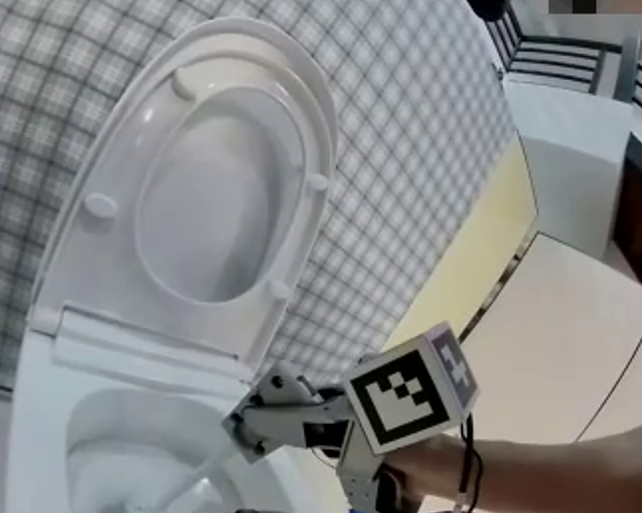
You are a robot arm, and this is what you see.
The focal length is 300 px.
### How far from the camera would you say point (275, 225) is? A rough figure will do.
Point (275, 225) sits about 51 cm away.

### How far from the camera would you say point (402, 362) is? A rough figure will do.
Point (402, 362) sits about 19 cm away.

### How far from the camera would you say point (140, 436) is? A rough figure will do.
Point (140, 436) sits about 32 cm away.

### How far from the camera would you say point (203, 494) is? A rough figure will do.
Point (203, 494) sits about 34 cm away.

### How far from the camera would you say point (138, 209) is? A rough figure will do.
Point (138, 209) sits about 32 cm away.

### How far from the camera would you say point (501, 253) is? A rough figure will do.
Point (501, 253) sits about 172 cm away.

